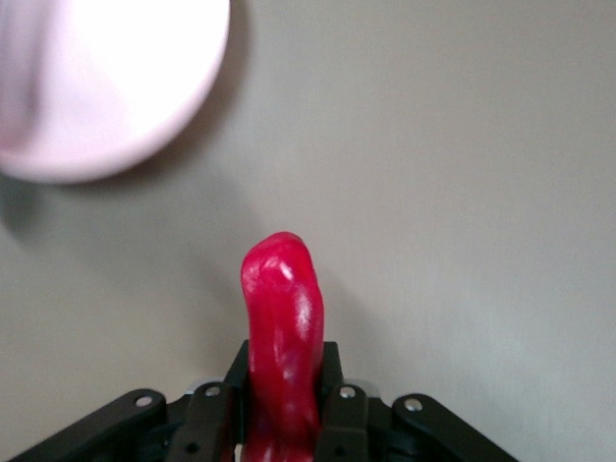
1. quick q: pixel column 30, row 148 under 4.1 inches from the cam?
no
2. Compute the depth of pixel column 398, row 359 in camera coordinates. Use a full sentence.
The scene depth at pixel column 398, row 359 is 9.2 inches.
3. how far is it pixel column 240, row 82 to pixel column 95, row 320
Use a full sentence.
A string stretched from pixel column 240, row 82 to pixel column 95, row 320 would measure 6.8 inches.
